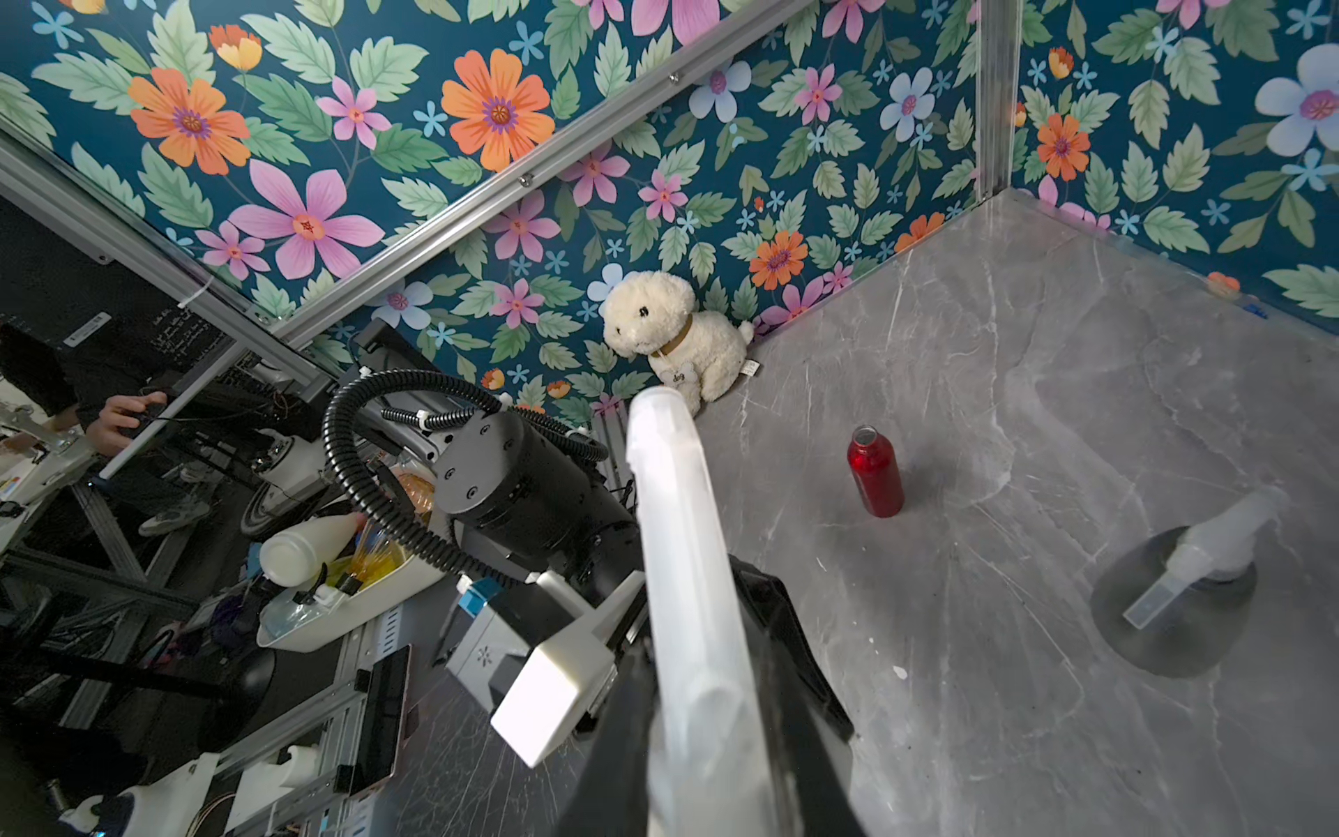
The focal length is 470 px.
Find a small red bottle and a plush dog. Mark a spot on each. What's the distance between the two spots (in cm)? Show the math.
Small red bottle: at (872, 457), depth: about 47.7 cm
Plush dog: at (694, 347), depth: about 71.1 cm
Gap across the image: about 22.1 cm
Depth gap = 71.1 - 47.7 = 23.4 cm
Straight-line distance = sqrt(gap across the image^2 + depth gap^2) = sqrt(22.1^2 + 23.4^2) = 32.2 cm
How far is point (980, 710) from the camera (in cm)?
41.6
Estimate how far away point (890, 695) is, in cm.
44.8
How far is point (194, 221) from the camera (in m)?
0.520
